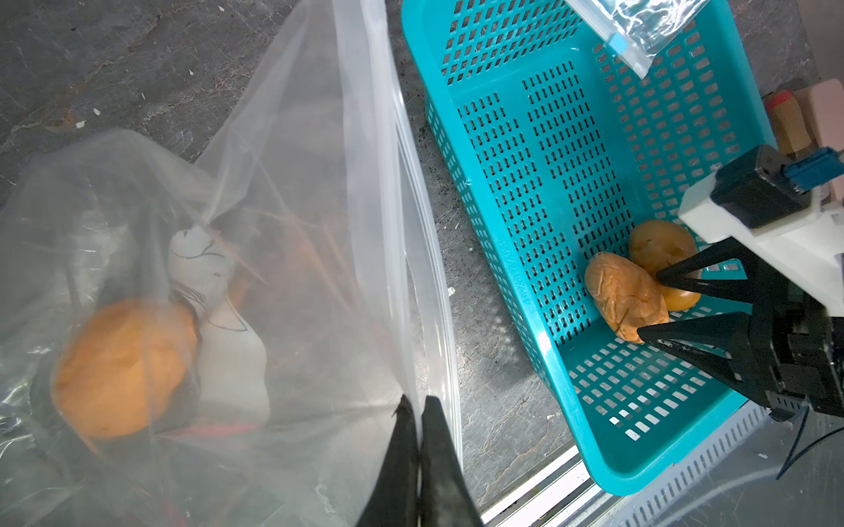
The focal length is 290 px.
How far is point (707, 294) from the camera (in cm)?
24.9
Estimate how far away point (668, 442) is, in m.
0.214
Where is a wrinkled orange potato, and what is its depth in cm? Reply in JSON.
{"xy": [622, 288], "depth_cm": 27.4}
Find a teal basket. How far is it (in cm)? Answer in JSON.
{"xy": [576, 147], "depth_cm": 31.8}
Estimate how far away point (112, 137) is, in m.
0.230
